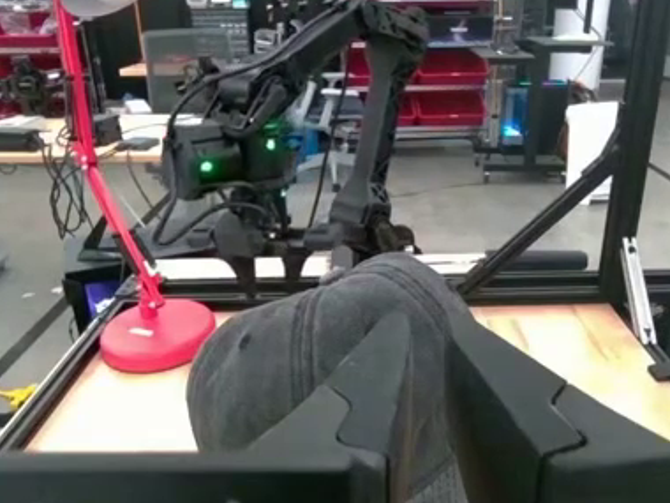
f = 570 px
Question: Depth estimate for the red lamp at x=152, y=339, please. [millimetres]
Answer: I'd estimate 749 millimetres.

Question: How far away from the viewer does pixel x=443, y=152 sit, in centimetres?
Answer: About 458 centimetres from the camera.

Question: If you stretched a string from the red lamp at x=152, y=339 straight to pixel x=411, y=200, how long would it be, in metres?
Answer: The distance is about 3.00 metres.

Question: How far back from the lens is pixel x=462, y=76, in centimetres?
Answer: 388 centimetres or so.

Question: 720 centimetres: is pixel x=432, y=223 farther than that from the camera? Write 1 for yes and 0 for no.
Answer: 0

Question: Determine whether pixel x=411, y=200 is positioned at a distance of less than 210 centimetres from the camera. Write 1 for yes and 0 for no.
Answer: 0

